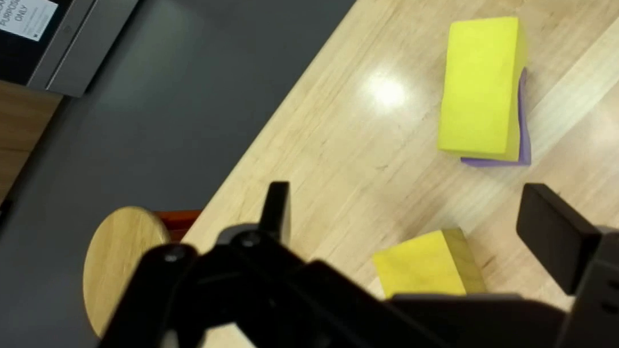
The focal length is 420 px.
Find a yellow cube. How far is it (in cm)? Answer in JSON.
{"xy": [419, 267], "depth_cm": 26.2}
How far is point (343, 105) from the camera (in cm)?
37.0
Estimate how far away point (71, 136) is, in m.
2.634
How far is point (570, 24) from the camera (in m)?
0.284
